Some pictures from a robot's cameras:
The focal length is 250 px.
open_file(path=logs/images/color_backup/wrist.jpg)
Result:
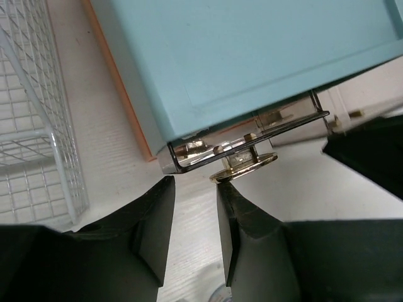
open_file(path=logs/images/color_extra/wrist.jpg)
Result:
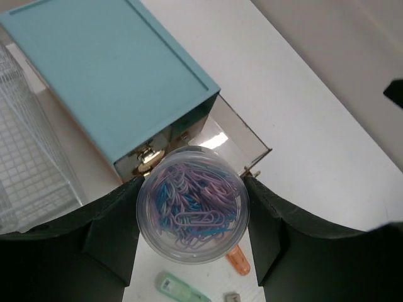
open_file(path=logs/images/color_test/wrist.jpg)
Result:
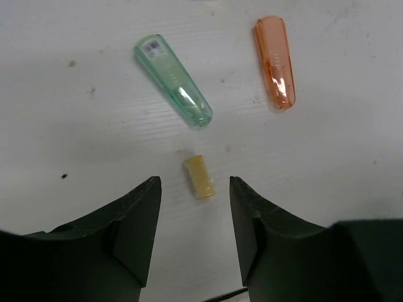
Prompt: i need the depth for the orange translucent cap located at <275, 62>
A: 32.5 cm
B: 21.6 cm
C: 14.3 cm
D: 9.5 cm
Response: B

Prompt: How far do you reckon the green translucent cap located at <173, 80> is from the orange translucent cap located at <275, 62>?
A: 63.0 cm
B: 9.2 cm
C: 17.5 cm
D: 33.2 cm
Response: B

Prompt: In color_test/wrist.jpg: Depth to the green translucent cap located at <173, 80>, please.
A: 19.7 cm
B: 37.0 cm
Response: A

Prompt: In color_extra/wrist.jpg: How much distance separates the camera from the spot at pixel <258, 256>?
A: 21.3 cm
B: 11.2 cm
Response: B

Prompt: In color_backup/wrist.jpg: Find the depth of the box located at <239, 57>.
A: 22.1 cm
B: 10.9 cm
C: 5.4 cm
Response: B

